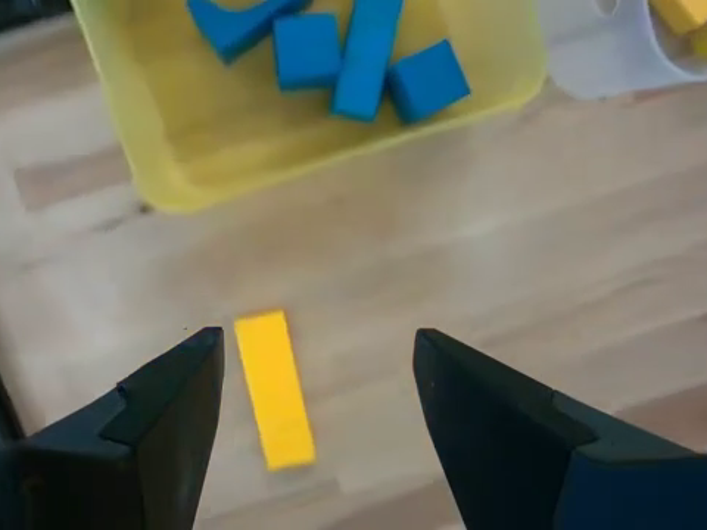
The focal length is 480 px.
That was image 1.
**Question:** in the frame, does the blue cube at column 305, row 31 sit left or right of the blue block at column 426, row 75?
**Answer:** left

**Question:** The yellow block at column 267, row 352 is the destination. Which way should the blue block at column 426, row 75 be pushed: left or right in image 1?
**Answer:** left

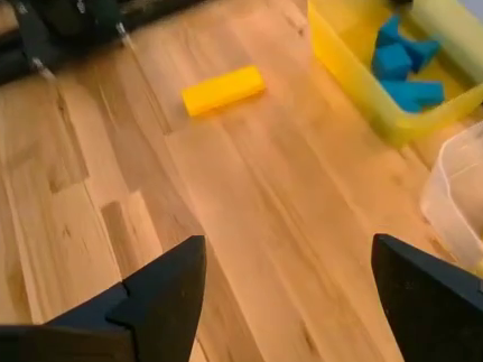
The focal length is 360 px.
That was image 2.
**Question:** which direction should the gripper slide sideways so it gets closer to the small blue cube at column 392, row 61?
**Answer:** right

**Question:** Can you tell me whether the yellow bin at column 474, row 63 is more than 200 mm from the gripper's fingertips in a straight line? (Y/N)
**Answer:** Y

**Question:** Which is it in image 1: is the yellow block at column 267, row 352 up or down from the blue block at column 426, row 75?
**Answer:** down

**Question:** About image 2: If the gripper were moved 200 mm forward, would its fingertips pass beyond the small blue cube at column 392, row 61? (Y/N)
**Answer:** N

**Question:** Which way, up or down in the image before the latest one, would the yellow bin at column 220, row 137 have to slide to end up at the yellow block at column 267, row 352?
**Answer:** down

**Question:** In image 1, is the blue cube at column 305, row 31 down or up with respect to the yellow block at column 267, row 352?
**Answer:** up

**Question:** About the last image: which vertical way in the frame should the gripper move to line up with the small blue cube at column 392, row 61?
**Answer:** up

